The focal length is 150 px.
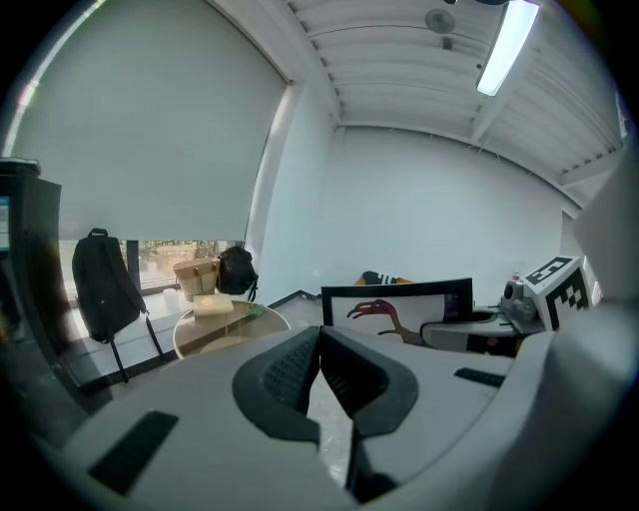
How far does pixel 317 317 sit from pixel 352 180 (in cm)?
198.8

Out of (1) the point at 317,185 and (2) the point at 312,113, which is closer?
(2) the point at 312,113

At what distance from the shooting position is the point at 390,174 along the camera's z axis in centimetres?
188.2

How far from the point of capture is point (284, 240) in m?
1.64

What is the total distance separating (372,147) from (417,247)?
160.4 centimetres

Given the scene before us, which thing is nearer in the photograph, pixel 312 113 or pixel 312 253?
pixel 312 113

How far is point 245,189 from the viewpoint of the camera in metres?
1.26

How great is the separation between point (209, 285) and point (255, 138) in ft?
4.45

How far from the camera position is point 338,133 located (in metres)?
2.06

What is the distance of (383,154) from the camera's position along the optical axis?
189.5 cm

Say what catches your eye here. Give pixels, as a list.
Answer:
- window blind [139, 131]
- ceiling lamp [509, 45]

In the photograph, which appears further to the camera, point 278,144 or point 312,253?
point 312,253

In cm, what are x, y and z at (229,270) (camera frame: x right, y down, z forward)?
(-69.0, 14.2, 106.4)

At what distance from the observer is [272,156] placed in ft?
4.21

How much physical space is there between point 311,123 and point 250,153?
0.86m

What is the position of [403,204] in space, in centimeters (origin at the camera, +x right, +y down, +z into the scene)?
(115.3, -66.0, 184.6)

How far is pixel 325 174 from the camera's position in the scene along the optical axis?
212.8 centimetres

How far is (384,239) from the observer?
1962mm
